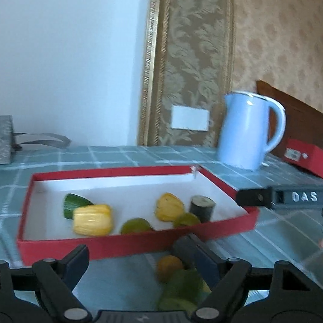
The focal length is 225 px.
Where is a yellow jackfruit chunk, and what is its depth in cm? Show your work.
Position in the image: (92, 220)
Endpoints: (72, 220), (113, 220)
Span in the image = 113 - 72 = 41 px
Real span ≈ 4.9 cm
Distance from the camera = focal length * real span / span in the image = 225 * 4.9 / 41 = 26.9 cm
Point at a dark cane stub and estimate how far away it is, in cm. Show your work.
Position in the image: (202, 207)
Endpoints: (189, 205), (212, 212)
Span in the image = sqrt((212 - 189)^2 + (212 - 205)^2) = 24 px
Real span ≈ 3.3 cm
Distance from the camera = focal length * real span / span in the image = 225 * 3.3 / 24 = 30.9 cm
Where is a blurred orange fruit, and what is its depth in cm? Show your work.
Position in the image: (168, 268)
Endpoints: (156, 276), (178, 258)
Span in the image = sqrt((178 - 156)^2 + (276 - 258)^2) = 28 px
Real span ≈ 2.7 cm
Distance from the camera = focal length * real span / span in the image = 225 * 2.7 / 28 = 21.7 cm
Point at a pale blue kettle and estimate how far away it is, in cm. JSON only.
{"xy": [246, 133], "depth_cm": 60.3}
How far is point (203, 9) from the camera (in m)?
0.664
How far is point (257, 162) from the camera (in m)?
0.632
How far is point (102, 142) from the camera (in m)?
0.852
